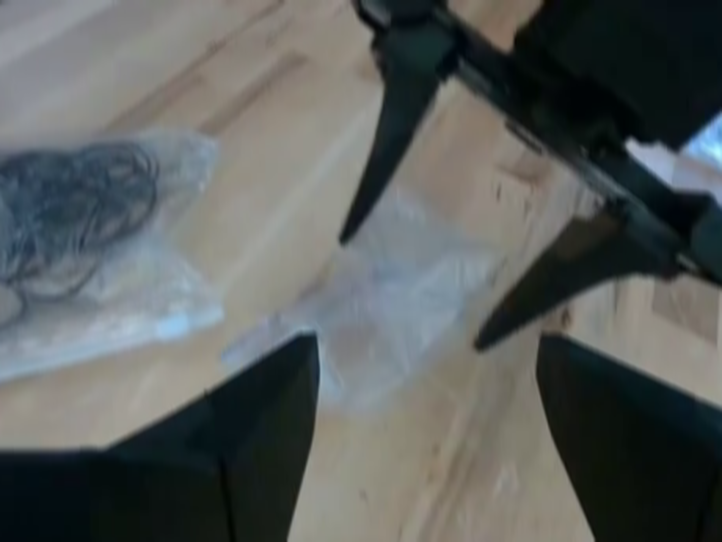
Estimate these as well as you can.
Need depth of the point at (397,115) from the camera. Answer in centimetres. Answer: 19.1 cm
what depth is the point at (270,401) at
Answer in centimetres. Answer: 7.7 cm
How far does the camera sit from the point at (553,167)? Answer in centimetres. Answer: 37.3 cm
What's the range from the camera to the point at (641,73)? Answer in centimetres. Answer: 14.7 cm
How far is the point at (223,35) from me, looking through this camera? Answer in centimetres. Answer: 39.1 cm
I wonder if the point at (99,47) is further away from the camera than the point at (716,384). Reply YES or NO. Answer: YES
